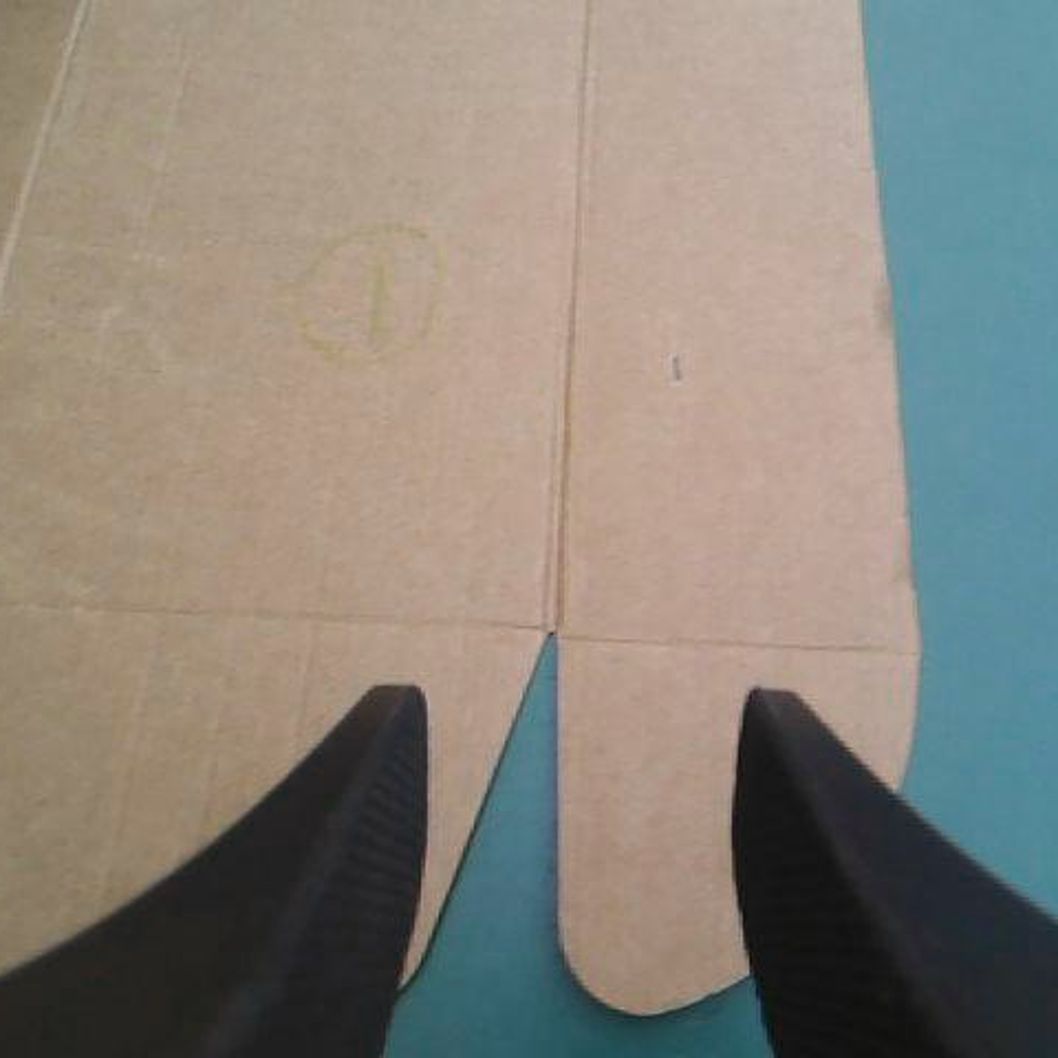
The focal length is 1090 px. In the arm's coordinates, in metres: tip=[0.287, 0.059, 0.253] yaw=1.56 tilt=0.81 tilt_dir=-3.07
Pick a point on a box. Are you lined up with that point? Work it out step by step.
Box: at (525, 329)
Spot straight below the gripper: (623, 895)
Gap right in the picture ≈ -0.030 m
Gap up in the picture ≈ 0.168 m
Picture right, in the arm's axes = (cos(yaw), sin(yaw)) = (cos(1.56), sin(1.56)) = (0.011, 1.000)
Picture up, in the arm's axes = (-sin(yaw), cos(yaw)) = (-1.000, 0.011)
Move = gap right × picture right + gap up × picture up = -0.030 × (0.011, 1.000) + 0.168 × (-1.000, 0.011) = (-0.168, -0.028) m
Target = tip + move = (0.287, 0.059) + (-0.168, -0.028) = (0.119, 0.031) m
Distance to move = √((-0.168)² + (-0.028)²) = 0.170 m
Lined up (within 0.02 m)? 0.170 ≥ 0.02, so no
